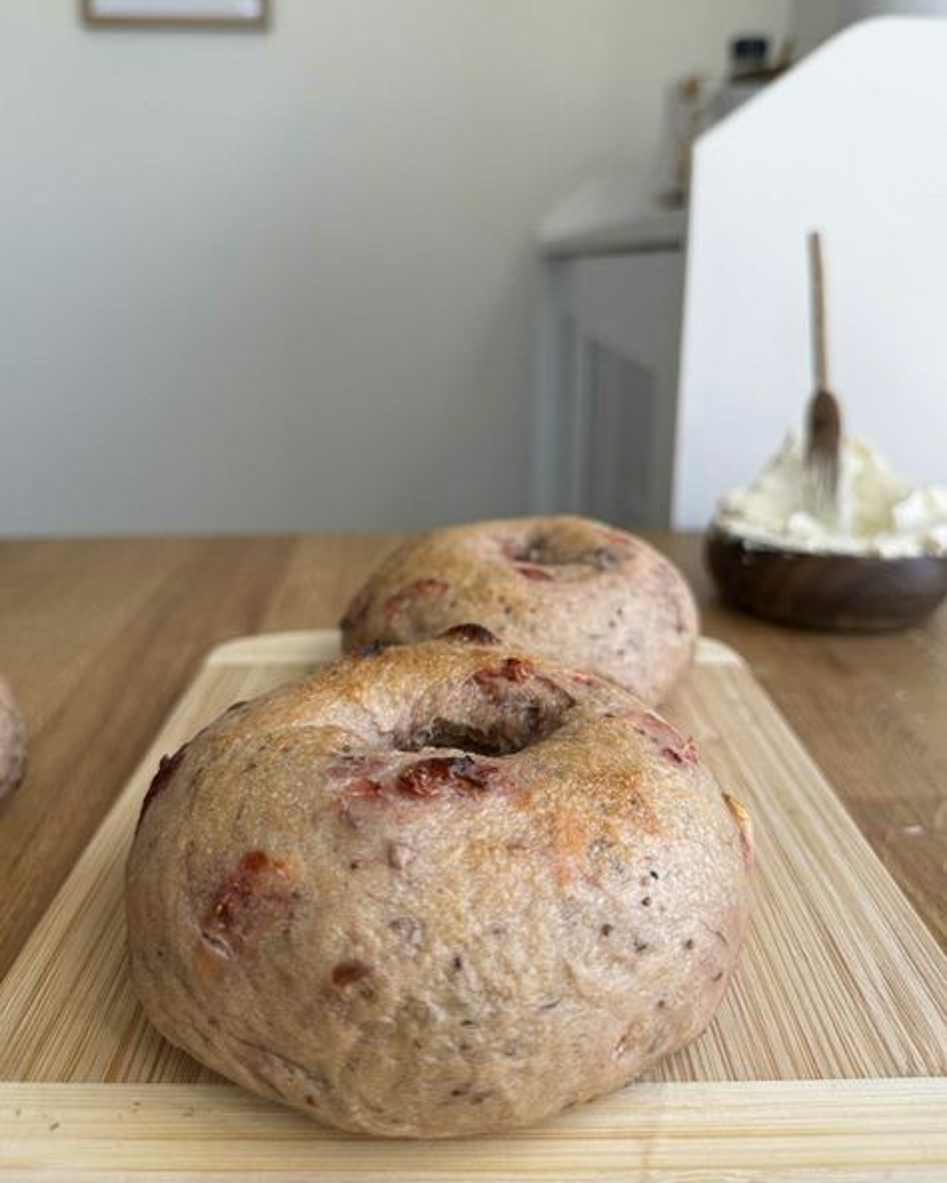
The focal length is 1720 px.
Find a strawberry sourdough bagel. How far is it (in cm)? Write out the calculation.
Pixel: (434, 890)
Edge pixels: (128, 908), (746, 872)
Span in pixels = sqrt((746 - 128)^2 + (908 - 872)^2) = 619 px
Actual span ≈ 10.8 cm
Depth = focal length * actual span / span in pixels = 1720 * 10.8 / 619 = 30.0 cm
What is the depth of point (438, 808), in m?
0.301
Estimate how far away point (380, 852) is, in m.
0.297
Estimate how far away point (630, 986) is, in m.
0.298
